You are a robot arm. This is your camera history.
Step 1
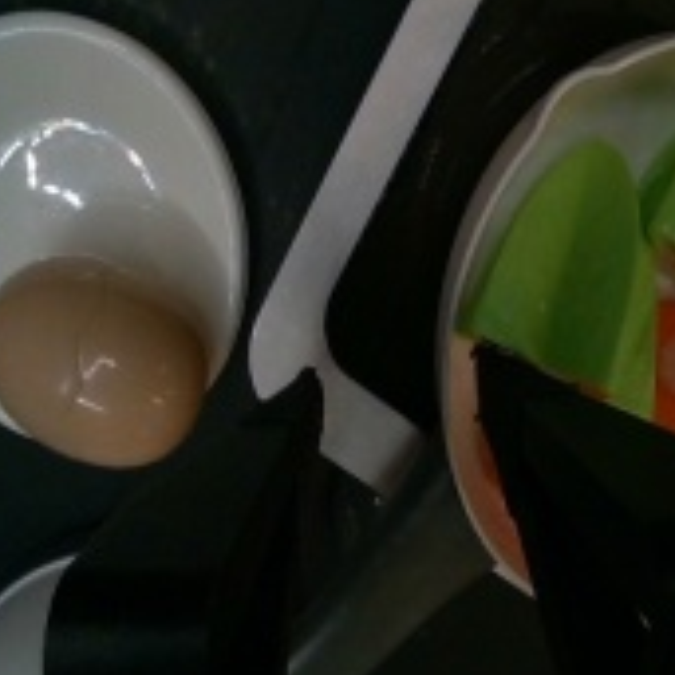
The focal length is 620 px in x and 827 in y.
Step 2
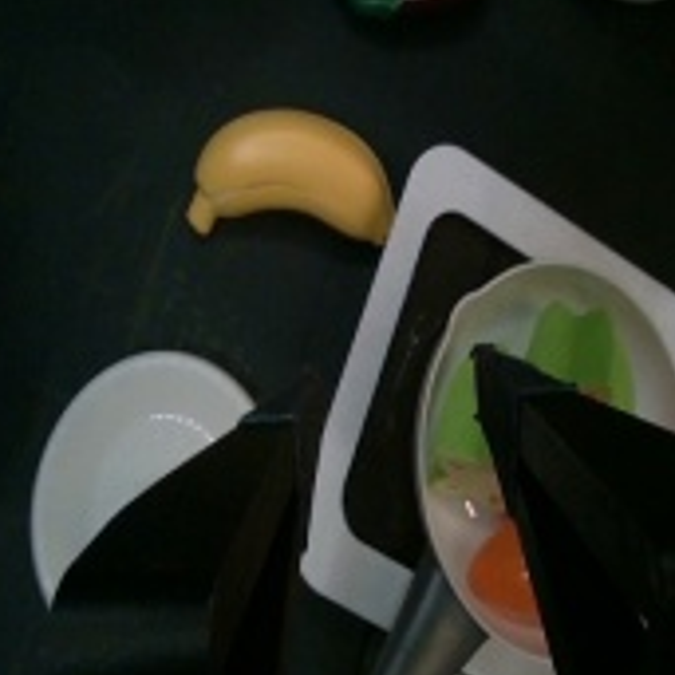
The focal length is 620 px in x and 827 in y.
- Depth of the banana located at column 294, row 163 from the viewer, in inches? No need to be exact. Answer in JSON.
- {"answer_in": 10}
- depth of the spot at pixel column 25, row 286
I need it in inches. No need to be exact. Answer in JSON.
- {"answer_in": 11}
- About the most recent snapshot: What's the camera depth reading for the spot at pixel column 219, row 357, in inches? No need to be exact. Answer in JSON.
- {"answer_in": 11}
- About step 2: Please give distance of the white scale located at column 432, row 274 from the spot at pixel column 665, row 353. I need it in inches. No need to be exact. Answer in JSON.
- {"answer_in": 4}
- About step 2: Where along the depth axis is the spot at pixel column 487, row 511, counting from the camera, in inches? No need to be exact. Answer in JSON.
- {"answer_in": 9}
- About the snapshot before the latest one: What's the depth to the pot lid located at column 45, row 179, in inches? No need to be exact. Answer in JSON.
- {"answer_in": 7}
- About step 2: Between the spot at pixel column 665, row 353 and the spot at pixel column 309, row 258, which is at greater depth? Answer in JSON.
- {"answer": "spot at pixel column 309, row 258"}
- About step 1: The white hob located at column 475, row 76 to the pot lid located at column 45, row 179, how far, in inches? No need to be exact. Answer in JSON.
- {"answer_in": 5}
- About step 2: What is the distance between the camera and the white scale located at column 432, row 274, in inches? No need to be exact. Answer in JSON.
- {"answer_in": 10}
